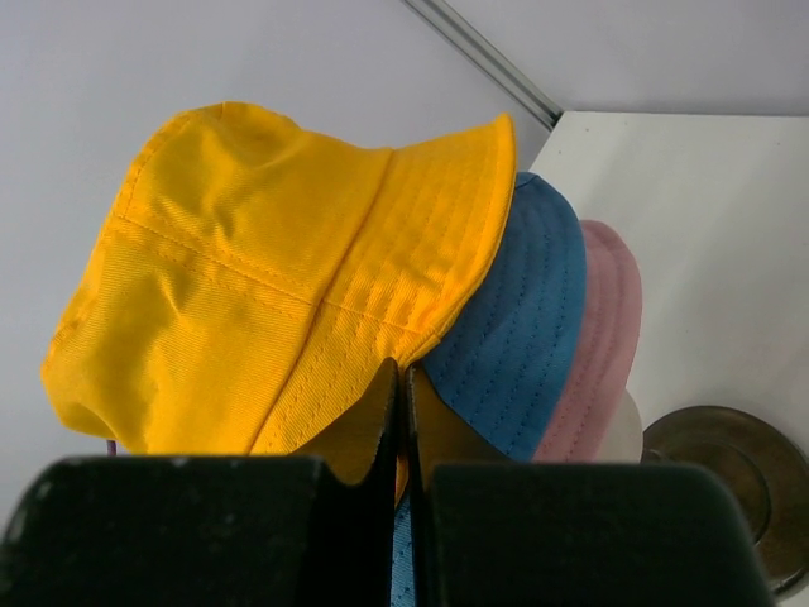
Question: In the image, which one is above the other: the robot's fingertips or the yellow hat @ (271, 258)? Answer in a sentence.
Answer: The yellow hat @ (271, 258) appears above the robot's fingertips in the image.

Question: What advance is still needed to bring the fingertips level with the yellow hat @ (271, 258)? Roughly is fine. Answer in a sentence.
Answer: The yellow hat @ (271, 258) lies ahead of the gripper tips, along the gripper axis, by 1 inch.

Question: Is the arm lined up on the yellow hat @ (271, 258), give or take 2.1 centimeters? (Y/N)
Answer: N

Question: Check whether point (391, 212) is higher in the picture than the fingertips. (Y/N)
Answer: Y.

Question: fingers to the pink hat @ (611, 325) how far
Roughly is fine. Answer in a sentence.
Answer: Distance from the claw tips to the pink hat @ (611, 325) is estimated at 3 inches.

